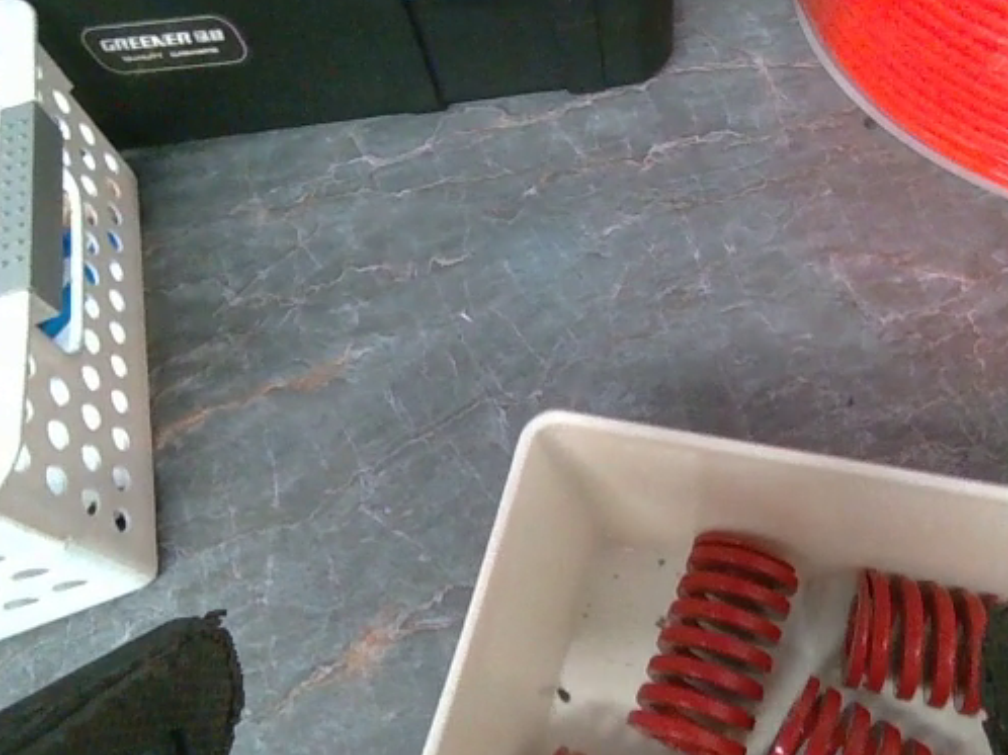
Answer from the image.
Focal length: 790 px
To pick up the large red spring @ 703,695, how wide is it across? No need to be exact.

approximately 27 mm

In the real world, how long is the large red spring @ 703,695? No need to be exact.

approximately 51 mm

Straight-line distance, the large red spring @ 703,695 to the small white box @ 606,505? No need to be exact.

approximately 52 mm

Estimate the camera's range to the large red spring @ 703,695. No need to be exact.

approximately 181 mm

